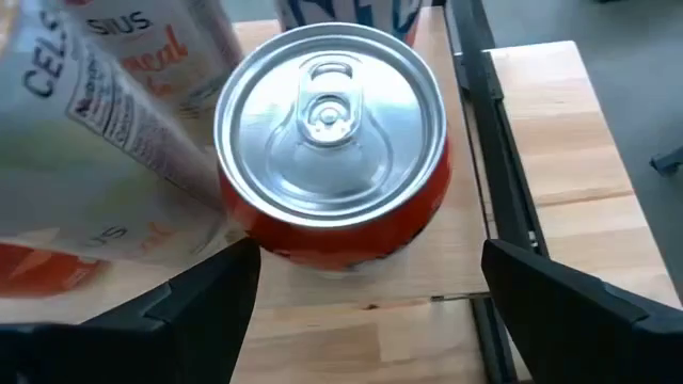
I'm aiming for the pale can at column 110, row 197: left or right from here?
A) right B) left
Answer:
B) left
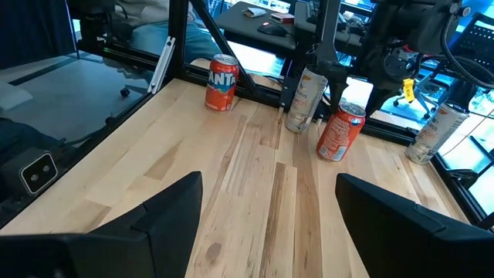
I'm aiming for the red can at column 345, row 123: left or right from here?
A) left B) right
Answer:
B) right
